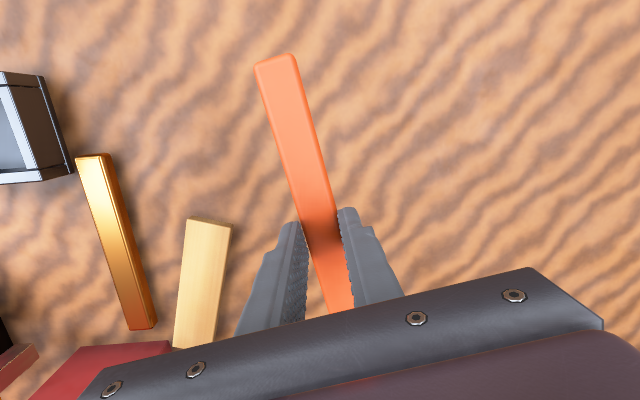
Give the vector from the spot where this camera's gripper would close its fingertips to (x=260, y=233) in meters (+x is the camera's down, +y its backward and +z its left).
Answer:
(0.020, -0.168, 0.072)

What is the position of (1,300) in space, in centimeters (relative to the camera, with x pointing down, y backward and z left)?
(12.7, -37.6, 40.1)

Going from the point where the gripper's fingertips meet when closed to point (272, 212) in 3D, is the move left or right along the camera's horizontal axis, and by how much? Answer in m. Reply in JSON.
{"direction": "left", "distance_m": 0.057}

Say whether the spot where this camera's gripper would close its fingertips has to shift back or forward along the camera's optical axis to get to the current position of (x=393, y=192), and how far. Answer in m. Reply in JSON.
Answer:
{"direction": "forward", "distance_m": 0.155}

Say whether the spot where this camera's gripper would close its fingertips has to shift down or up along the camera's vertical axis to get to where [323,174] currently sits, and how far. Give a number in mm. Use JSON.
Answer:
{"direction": "up", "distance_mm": 35}

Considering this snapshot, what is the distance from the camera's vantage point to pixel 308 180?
17.5cm

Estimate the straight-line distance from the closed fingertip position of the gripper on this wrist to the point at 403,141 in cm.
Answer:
18.4

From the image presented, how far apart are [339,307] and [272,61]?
0.15 metres

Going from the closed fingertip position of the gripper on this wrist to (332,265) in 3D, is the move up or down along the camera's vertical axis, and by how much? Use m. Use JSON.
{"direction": "down", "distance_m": 0.022}

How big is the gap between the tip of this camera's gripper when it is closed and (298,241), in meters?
0.03

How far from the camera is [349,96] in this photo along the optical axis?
309mm

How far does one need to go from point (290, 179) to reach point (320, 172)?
18mm

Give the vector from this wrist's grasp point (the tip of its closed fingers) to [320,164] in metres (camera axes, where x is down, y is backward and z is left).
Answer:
(-0.041, 0.012, 0.001)

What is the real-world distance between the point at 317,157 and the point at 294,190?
0.94 inches

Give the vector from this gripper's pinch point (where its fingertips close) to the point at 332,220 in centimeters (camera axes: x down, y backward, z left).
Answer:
(-0.7, 0.3, -0.6)

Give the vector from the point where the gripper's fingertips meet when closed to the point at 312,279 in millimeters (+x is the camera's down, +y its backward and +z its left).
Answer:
(79, -186, 11)

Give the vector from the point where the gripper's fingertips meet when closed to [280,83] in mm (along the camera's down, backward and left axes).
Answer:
(-83, 24, 23)

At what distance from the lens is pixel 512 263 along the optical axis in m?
0.37

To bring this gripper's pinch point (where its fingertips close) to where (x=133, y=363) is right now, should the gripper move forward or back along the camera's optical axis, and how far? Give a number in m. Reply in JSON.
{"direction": "back", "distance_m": 0.109}

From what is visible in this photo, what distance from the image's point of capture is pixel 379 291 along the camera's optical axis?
0.09m
